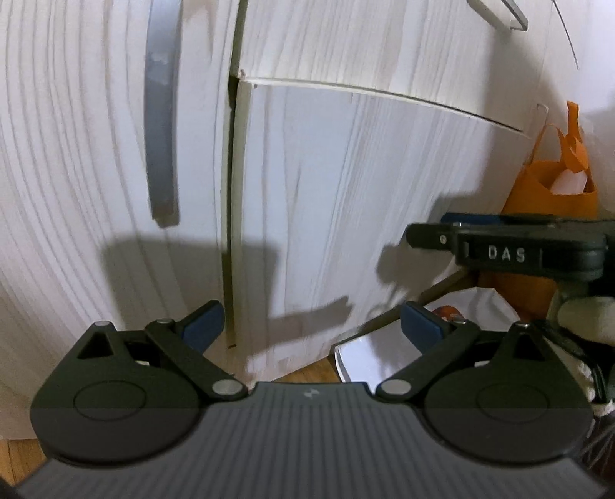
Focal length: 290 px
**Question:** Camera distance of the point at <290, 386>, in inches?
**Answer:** Estimated at 2.5 inches.

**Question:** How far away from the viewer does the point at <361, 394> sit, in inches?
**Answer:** Looks like 2.4 inches.

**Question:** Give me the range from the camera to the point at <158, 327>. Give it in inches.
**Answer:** Roughly 3.5 inches from the viewpoint.

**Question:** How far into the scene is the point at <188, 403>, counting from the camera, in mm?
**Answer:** Around 54 millimeters.

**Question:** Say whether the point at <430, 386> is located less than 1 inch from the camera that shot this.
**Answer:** no

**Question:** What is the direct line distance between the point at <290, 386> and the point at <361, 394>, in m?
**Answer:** About 0.017 meters, straight-line.

